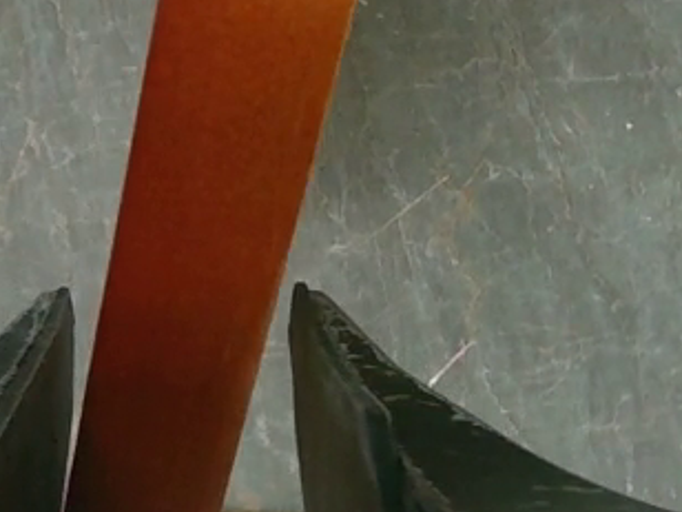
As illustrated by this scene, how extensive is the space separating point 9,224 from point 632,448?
42.8 centimetres

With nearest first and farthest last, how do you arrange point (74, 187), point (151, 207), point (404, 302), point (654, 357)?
point (151, 207) < point (654, 357) < point (404, 302) < point (74, 187)

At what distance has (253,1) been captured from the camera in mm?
110

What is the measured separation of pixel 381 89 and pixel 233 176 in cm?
40.4

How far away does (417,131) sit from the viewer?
1.680ft

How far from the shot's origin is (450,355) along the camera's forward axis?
1.766 feet

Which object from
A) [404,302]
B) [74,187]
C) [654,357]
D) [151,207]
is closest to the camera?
[151,207]

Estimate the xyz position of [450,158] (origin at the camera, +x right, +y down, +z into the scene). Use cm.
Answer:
(5.4, -5.1, 50.8)

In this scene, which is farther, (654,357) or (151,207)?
(654,357)

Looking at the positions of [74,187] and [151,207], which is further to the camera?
[74,187]

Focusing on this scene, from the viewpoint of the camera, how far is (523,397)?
52.5 centimetres

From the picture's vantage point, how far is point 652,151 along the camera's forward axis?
1.524 feet

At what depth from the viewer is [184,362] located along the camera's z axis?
11.7 cm

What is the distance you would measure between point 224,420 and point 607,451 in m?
0.427

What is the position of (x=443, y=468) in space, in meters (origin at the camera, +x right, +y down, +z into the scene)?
(0.008, 0.018, 0.084)

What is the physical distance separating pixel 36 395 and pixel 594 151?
1.332 feet

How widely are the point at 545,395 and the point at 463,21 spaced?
0.196 meters

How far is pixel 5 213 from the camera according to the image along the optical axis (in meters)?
0.666

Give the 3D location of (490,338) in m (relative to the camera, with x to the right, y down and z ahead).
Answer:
(0.076, 0.042, 0.525)

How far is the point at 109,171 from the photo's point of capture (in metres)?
0.612

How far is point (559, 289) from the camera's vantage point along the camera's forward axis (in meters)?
0.502

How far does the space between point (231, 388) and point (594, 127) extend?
386mm
